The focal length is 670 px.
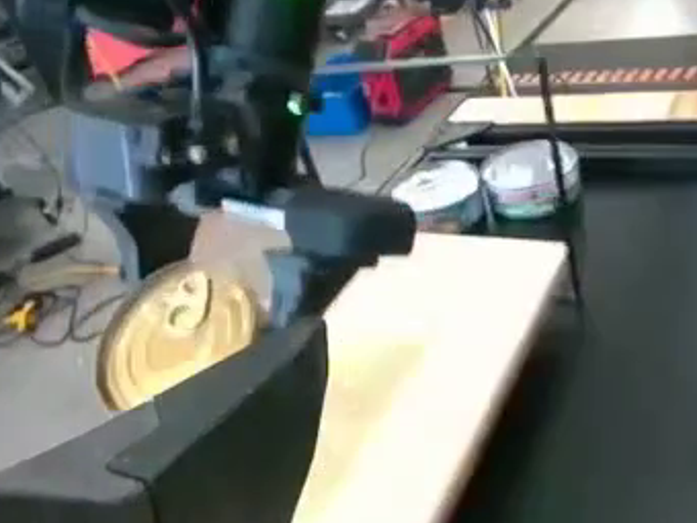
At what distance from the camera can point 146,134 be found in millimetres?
282

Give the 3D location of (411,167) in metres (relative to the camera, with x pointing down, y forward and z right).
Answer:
(-0.095, 0.666, 0.065)

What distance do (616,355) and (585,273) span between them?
0.294ft

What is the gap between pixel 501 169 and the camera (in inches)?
23.17

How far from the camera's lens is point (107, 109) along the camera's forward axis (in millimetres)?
288

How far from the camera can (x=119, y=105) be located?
0.294m

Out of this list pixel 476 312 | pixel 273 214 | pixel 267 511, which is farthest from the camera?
pixel 476 312

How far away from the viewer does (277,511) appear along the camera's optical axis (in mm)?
90

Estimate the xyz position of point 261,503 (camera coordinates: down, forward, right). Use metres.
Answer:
(0.029, 0.085, -0.010)

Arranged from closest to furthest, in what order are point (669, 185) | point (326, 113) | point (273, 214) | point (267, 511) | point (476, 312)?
point (267, 511) < point (273, 214) < point (476, 312) < point (669, 185) < point (326, 113)

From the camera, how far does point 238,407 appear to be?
0.254 ft

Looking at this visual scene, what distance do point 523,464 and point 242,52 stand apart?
264mm

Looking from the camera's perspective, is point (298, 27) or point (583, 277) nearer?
point (298, 27)

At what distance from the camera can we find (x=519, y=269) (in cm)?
43.7

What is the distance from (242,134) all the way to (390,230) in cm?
8.1

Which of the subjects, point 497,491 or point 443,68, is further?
point 443,68

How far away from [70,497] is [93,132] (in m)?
0.259

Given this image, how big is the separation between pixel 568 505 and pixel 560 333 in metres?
0.131

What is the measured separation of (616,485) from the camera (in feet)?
1.110

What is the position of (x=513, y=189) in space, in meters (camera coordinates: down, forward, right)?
(-0.062, 0.558, 0.143)

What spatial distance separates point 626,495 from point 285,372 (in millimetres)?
306

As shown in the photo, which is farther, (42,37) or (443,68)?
(443,68)

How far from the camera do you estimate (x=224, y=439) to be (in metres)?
0.075
